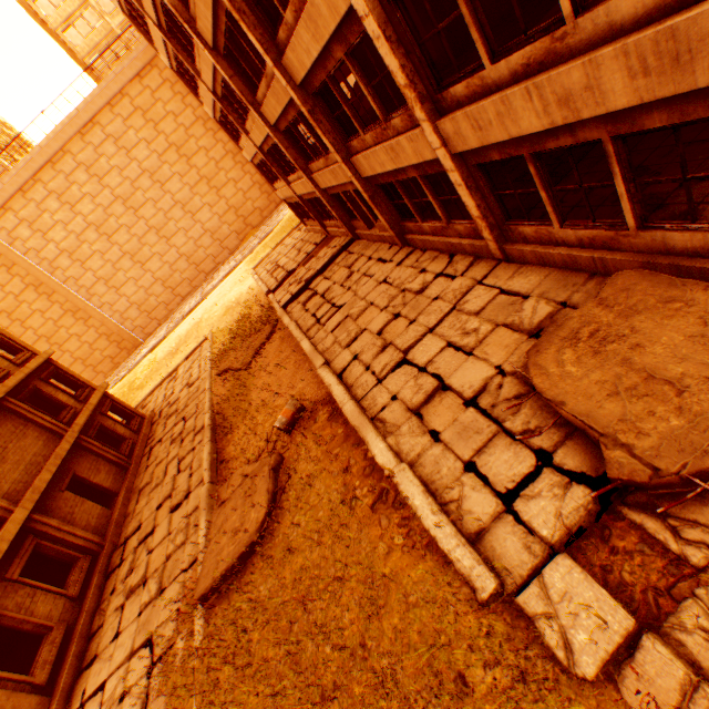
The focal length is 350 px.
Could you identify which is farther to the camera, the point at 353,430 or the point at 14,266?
the point at 14,266

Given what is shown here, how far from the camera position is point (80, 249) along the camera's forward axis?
124ft

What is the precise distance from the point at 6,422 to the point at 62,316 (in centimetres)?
3180

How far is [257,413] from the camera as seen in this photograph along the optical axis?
42.1 feet

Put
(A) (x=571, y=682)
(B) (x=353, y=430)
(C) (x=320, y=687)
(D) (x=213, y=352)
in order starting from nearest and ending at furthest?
(A) (x=571, y=682) → (C) (x=320, y=687) → (B) (x=353, y=430) → (D) (x=213, y=352)

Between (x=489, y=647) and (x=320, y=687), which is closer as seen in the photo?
(x=489, y=647)

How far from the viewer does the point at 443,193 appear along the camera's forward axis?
505 inches

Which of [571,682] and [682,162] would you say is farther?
[682,162]

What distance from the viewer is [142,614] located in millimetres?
9453

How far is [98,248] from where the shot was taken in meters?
38.3

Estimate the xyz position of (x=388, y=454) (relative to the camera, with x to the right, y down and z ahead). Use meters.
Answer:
(0.63, 1.87, 6.62)

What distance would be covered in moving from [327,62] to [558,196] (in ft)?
20.3

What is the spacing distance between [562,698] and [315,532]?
4.06 m

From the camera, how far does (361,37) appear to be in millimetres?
6855

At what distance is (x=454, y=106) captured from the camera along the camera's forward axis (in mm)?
6320

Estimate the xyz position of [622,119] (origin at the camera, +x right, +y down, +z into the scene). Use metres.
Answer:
(3.31, -2.91, 4.39)

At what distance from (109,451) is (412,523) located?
676 inches

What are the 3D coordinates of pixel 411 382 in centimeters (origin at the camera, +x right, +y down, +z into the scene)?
(123, 61, 767)

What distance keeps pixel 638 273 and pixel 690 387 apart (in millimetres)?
2187

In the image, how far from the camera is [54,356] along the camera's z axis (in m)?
40.2

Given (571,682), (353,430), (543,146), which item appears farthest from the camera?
(353,430)

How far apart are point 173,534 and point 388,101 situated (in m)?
18.8

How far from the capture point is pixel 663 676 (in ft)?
10.3
